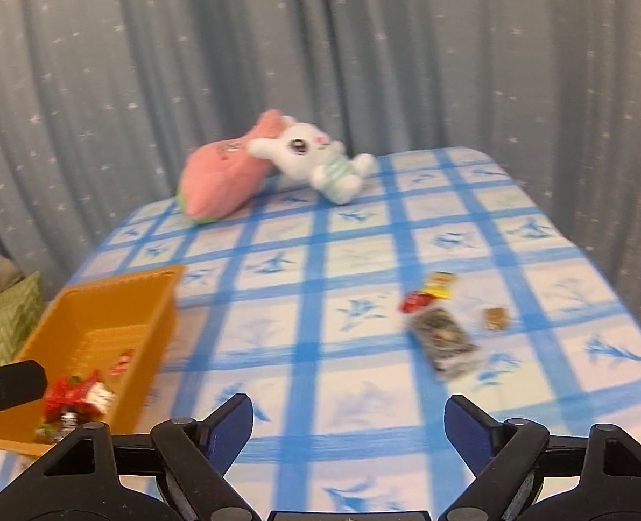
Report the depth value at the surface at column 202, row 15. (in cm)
76.1 centimetres.
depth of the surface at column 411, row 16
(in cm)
74.1 centimetres.
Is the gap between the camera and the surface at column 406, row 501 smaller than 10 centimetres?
No.
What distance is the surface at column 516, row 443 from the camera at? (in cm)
7.3 centimetres.
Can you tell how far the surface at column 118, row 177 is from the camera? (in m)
0.940 metres.
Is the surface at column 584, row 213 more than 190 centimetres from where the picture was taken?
No.
